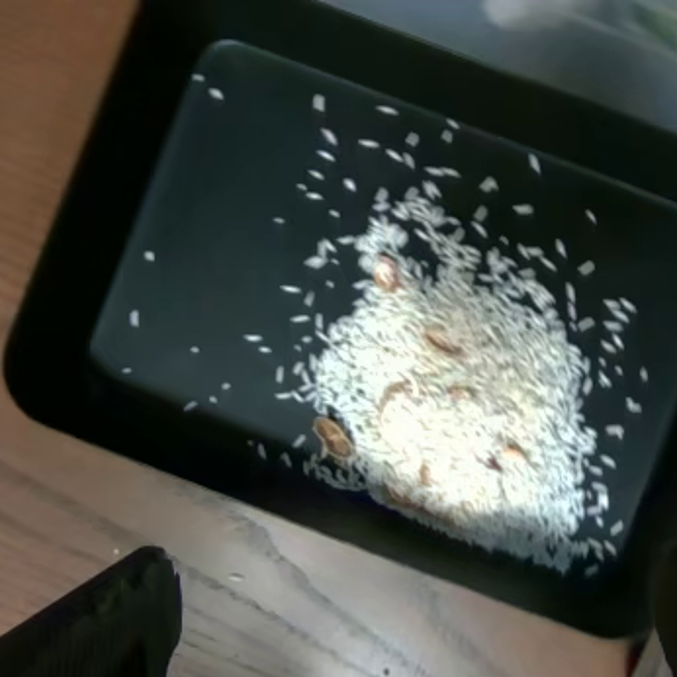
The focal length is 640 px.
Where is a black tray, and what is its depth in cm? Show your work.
Position in the image: (77, 398)
Edges: (319, 529), (491, 71)
Size in pixels = sqrt((491 - 319)^2 + (529 - 71)^2) = 489 px
Physical size ≈ 19.1 cm
Distance = focal length * physical size / size in pixels = 640 * 19.1 / 489 = 25.0 cm
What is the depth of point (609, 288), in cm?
27.5
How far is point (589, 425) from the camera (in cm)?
27.5
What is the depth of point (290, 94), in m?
0.28
